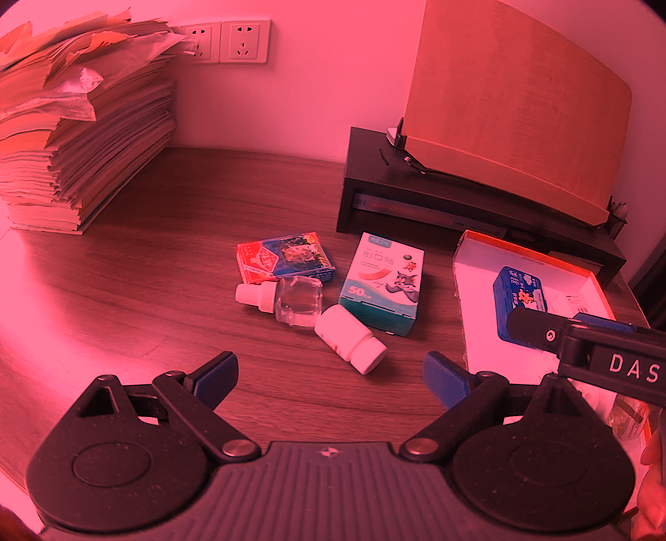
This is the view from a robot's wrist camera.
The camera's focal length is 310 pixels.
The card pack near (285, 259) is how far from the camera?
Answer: 0.304 m
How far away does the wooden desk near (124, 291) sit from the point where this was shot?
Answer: 0.268 m
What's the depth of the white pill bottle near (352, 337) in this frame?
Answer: 0.240 m
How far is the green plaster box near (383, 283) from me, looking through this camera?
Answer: 0.283 m
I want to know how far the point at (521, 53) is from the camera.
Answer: 0.268 m
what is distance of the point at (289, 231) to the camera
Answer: 0.365 m
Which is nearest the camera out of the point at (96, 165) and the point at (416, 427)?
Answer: the point at (416, 427)
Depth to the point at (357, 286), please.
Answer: 0.277 m
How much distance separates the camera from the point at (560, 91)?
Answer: 0.284 m
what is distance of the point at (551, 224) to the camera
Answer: 0.347 m
